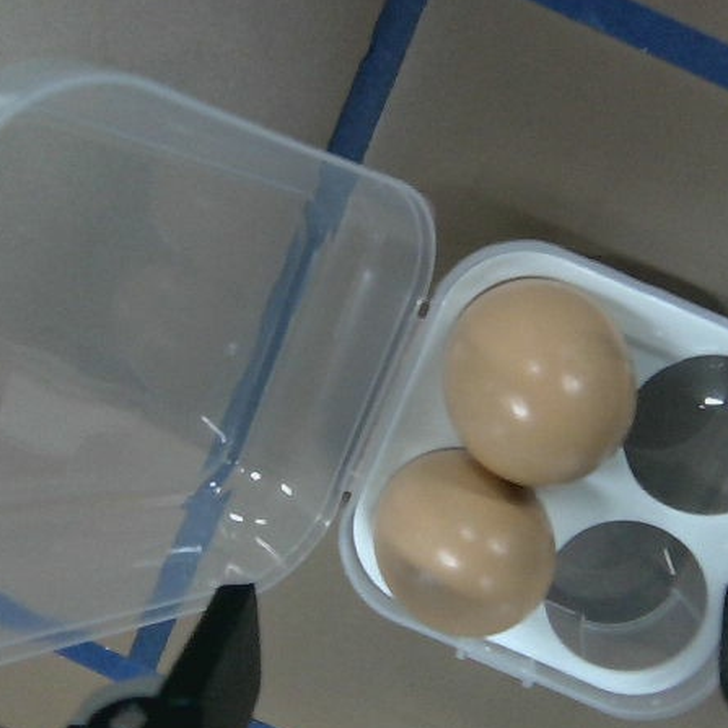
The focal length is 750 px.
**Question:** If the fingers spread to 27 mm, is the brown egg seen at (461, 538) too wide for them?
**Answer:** yes

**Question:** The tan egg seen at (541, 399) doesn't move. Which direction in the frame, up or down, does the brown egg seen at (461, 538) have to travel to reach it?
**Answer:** up

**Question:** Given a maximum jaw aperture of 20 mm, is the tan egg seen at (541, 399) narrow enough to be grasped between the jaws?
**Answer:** no

